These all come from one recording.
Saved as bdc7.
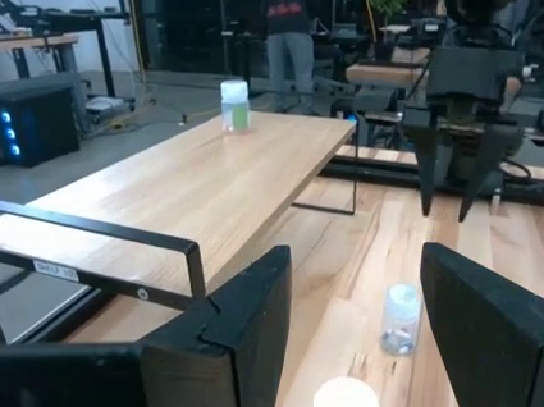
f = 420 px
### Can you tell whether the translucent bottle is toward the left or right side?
Right

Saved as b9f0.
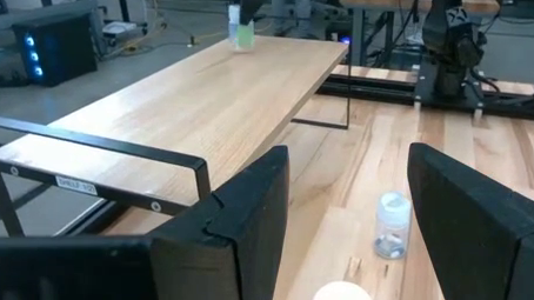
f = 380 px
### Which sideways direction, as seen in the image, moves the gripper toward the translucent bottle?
Right

